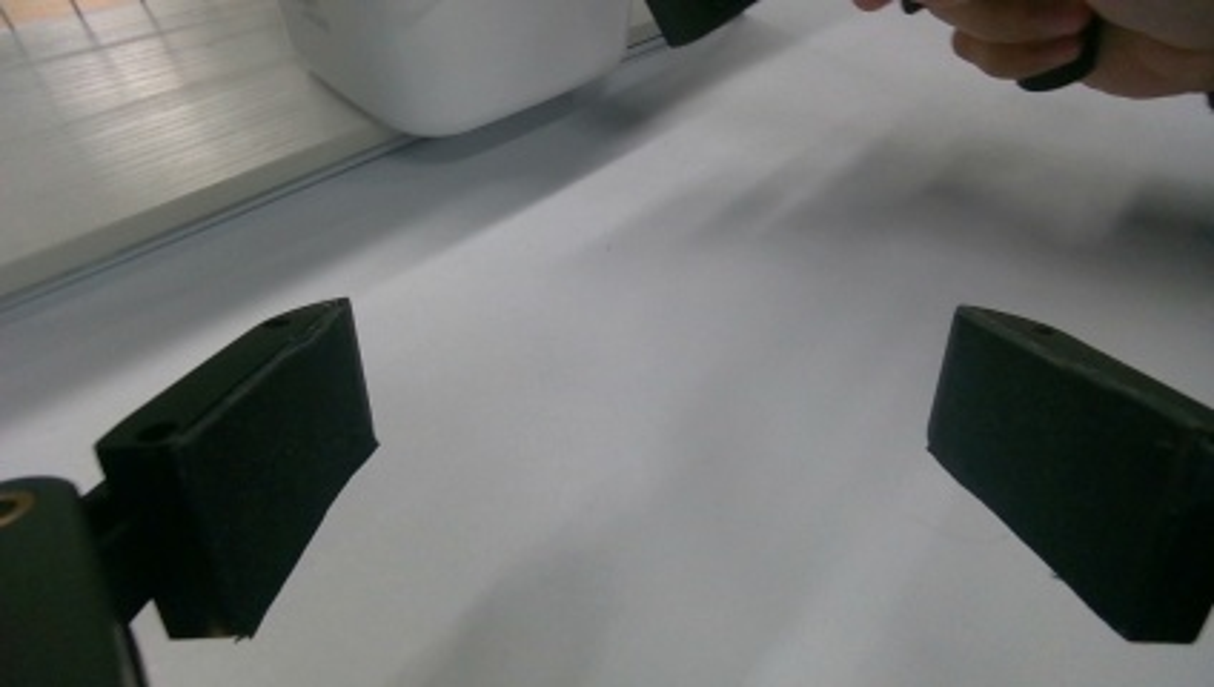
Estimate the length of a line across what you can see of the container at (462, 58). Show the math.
Real span ≈ 11.6 cm
Edge pixels: (310, 68), (605, 68)
Apparent span = 605 − 310 = 295 px
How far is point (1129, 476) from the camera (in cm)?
6.7
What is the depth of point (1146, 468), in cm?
6.5
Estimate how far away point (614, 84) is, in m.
0.297
